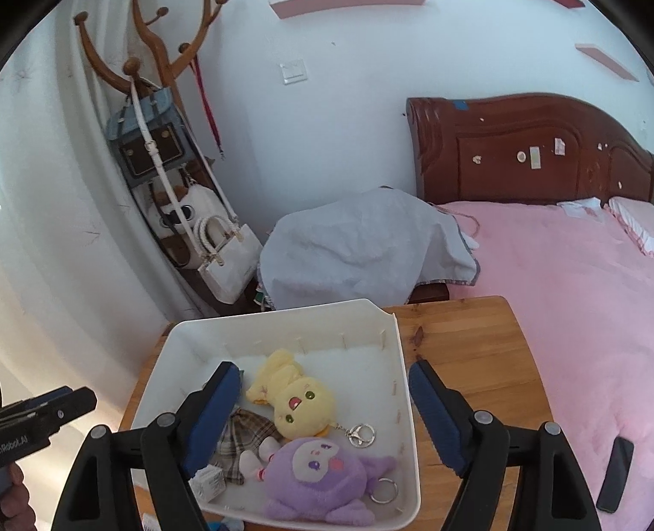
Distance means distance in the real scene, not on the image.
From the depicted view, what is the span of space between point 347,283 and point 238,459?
46.5cm

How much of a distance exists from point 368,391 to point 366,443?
7.0 centimetres

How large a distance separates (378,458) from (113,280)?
21.24 inches

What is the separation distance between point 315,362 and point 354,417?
0.326 feet

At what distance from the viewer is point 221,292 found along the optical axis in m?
0.676

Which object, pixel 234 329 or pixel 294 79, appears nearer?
pixel 234 329

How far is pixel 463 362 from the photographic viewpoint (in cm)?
30.3

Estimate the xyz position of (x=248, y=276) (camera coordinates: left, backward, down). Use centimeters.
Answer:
(22.9, -74.3, 2.9)

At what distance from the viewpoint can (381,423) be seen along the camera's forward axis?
25.8cm

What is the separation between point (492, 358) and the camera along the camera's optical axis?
295 mm

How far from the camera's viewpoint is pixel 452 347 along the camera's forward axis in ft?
1.072

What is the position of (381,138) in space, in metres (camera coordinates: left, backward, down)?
(-0.184, -0.802, -0.428)

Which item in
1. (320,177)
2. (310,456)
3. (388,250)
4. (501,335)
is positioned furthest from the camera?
(320,177)

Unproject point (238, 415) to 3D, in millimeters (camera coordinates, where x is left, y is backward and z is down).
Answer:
(110, -274, 183)

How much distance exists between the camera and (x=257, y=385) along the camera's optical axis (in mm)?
293

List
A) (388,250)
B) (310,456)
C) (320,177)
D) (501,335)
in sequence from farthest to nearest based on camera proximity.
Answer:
(320,177), (388,250), (501,335), (310,456)

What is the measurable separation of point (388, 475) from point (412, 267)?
0.470 metres

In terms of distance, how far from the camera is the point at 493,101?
0.613 meters

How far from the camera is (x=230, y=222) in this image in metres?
0.736

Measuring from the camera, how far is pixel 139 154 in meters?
0.478

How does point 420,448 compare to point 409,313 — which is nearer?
point 420,448

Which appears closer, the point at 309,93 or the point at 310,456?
the point at 310,456

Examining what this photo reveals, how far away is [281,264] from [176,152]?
0.410 metres
